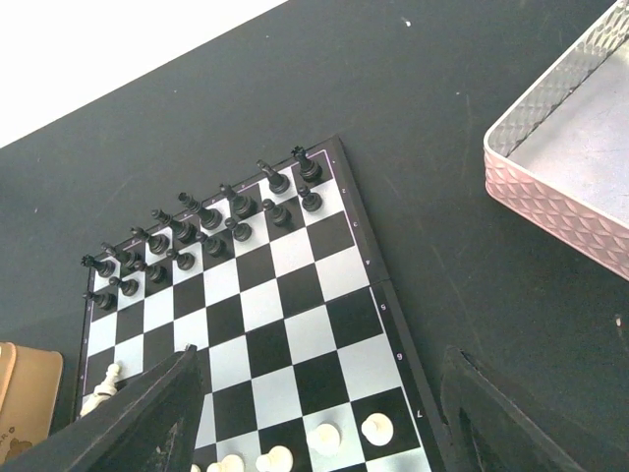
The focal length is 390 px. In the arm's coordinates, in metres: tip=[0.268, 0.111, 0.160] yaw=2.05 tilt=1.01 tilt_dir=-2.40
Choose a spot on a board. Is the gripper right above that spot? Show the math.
Board: pixel (293, 322)
Going straight down, the gripper lands at: (420, 413)
Error right in the image ≈ -0.077 m
Error up in the image ≈ 0.059 m
Image right, in the arm's axes = (cos(yaw), sin(yaw)) = (cos(2.05), sin(2.05)) = (-0.461, 0.887)
Image up, in the arm's axes = (-sin(yaw), cos(yaw)) = (-0.887, -0.461)
Move = error right × image right + error up × image up = -0.077 × (-0.461, 0.887) + 0.059 × (-0.887, -0.461) = (-0.017, -0.095) m
Goal = tip + move = (0.268, 0.111) + (-0.017, -0.095) = (0.251, 0.016) m
Distance to move = √((-0.017)² + (-0.095)²) = 0.097 m
Lined up (within 0.02 m)? 0.097 ≥ 0.02, so no
